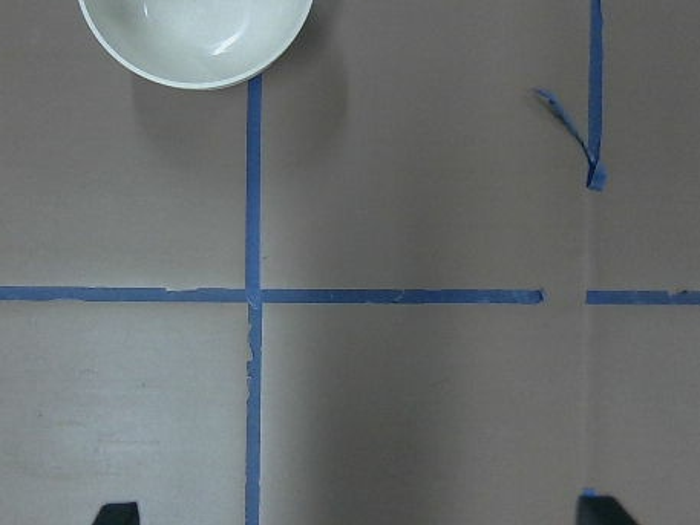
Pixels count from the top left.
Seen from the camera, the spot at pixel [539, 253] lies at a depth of 51.7 centimetres.
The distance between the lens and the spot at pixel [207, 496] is 49.9 centimetres.
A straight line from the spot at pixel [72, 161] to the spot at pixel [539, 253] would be 33.8 centimetres long.
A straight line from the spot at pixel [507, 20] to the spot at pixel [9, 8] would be 35.3 centimetres long.
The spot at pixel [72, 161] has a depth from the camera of 49.0 centimetres.
